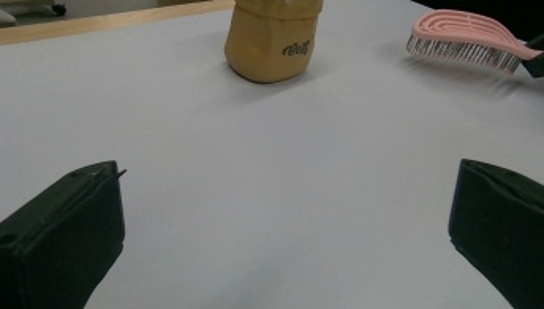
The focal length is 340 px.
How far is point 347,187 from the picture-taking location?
229mm

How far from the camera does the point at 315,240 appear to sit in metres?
0.193

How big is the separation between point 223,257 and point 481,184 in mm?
126

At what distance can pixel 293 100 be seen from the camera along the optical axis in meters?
0.303

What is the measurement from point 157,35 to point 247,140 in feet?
0.654

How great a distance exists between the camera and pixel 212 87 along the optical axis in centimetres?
30.1

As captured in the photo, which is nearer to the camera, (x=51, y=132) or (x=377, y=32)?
(x=51, y=132)

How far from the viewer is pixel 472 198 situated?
8.6 centimetres

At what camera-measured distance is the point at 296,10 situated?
11.13 inches

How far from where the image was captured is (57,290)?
6.2 centimetres

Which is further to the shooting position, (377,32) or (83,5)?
(83,5)

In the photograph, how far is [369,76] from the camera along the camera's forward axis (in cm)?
36.2

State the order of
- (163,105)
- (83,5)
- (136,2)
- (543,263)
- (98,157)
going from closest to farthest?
1. (543,263)
2. (98,157)
3. (163,105)
4. (83,5)
5. (136,2)

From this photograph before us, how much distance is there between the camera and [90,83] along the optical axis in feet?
0.911

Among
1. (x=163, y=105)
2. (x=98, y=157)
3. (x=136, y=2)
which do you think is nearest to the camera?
(x=98, y=157)

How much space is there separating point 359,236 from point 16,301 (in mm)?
174

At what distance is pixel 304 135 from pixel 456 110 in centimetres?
16.7

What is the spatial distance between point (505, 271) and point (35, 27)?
485 millimetres

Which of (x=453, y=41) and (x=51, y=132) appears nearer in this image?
(x=51, y=132)

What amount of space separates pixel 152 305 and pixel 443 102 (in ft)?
1.033

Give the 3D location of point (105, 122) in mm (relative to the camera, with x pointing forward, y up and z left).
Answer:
(242, 23, 121)

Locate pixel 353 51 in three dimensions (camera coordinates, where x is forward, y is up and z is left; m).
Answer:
(0.408, 0.121, -0.095)

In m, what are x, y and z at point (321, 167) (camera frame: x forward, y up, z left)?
(0.241, -0.009, -0.034)
